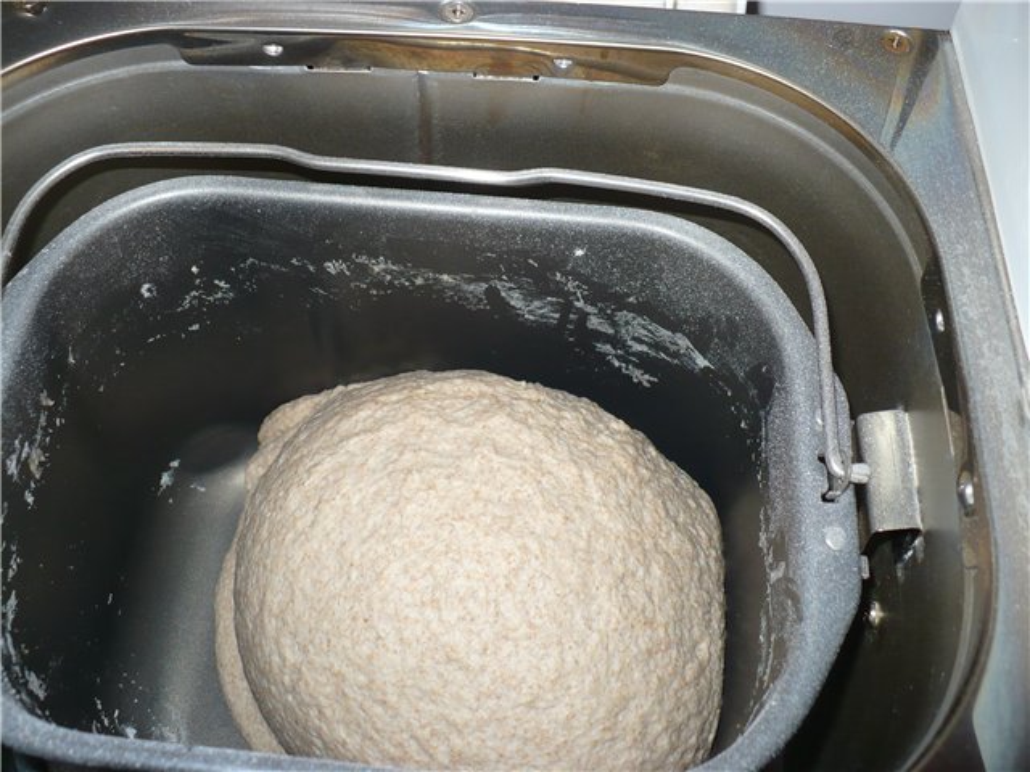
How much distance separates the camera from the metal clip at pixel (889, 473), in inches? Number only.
12.4
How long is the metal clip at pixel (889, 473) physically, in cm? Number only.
2.7
